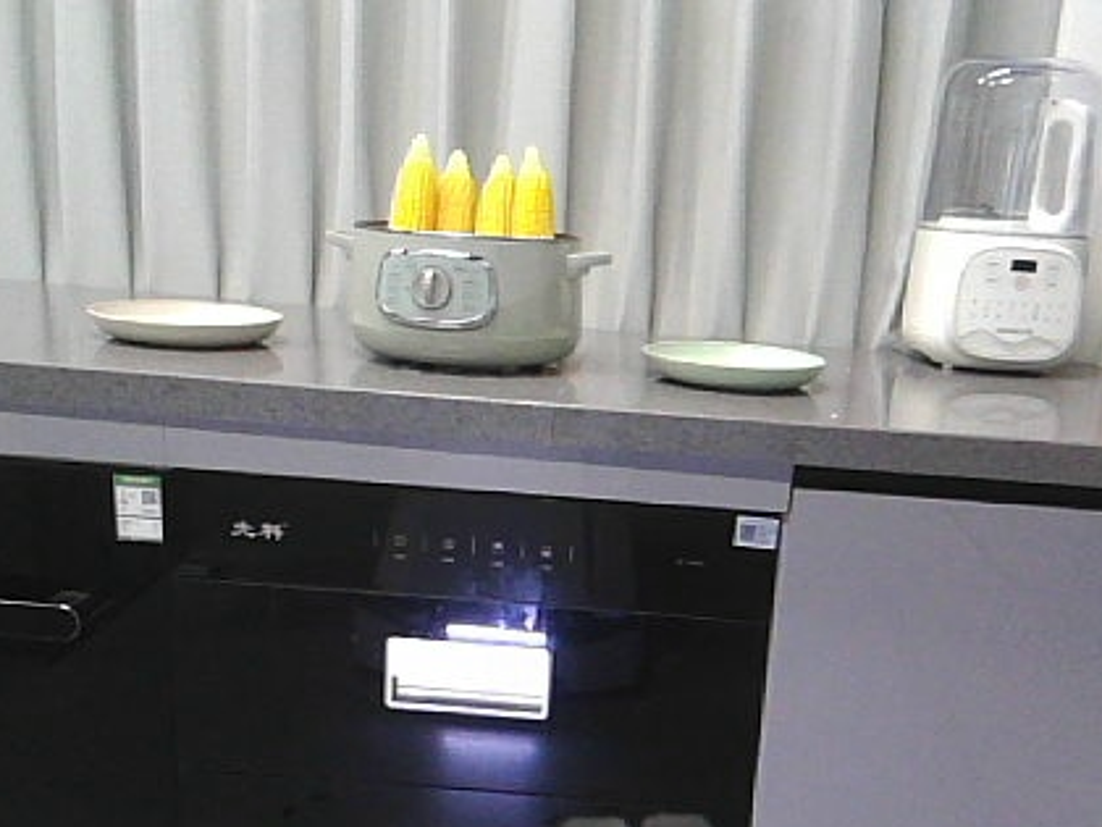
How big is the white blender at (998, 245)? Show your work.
True size ≈ 36.3 cm
Edges: (985, 365), (1019, 60)
Size in the image = √((1019 − 985)² + (365 − 60)²) = 307 px
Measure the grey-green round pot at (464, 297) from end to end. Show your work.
True size ≈ 23.1 cm
Edges: (349, 291), (577, 304)
Size in the image = √((577 − 349)² + (304 − 291)²) = 228 px
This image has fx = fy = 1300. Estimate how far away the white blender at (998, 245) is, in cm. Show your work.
Depth = focal length × true size ÷ size in the image = 1300 × 36.3 ÷ 307 = 153.7 cm
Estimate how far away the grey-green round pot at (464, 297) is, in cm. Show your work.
Depth = focal length × true size ÷ size in the image = 1300 × 23.1 ÷ 228 = 131.7 cm
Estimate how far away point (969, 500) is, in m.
1.207
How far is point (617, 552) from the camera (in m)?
1.244
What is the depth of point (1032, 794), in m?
1.300
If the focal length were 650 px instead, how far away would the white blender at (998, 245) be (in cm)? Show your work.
Depth = focal length × true size ÷ size in the image = 650 × 36.3 ÷ 307 = 76.9 cm
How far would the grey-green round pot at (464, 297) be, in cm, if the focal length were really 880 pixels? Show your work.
Depth = focal length × true size ÷ size in the image = 880 × 23.1 ÷ 228 = 89.2 cm
